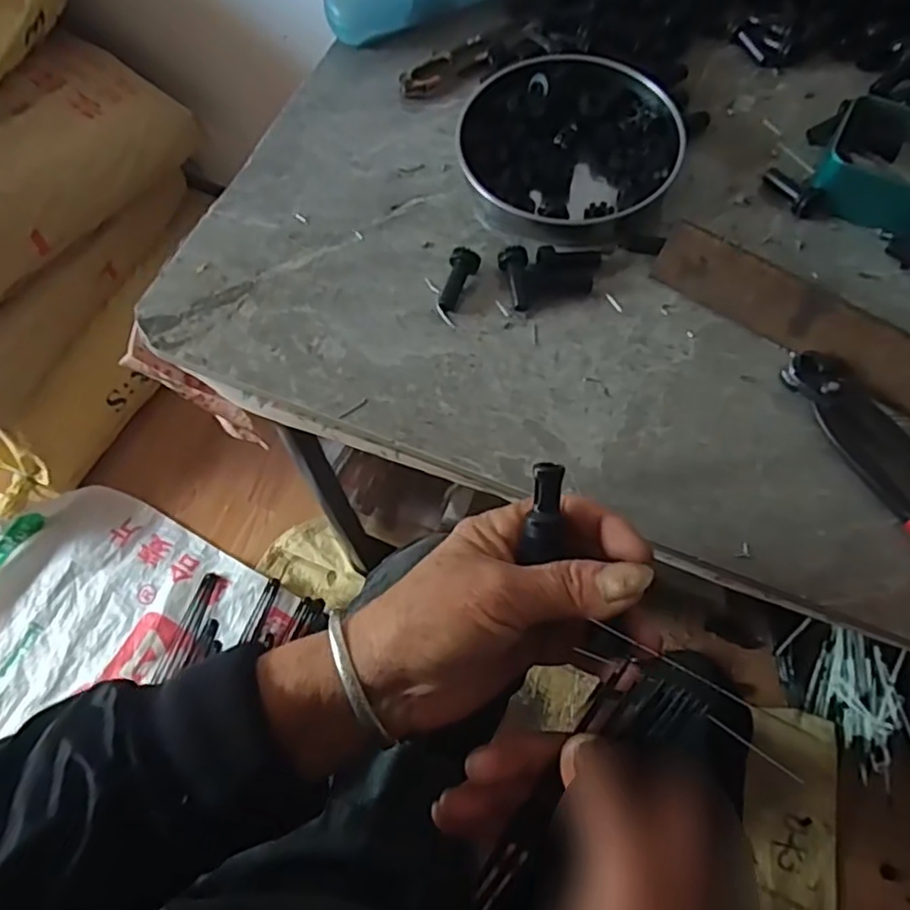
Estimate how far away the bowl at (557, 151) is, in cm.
42.9
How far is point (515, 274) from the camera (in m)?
0.391
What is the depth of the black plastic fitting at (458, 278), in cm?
39.9
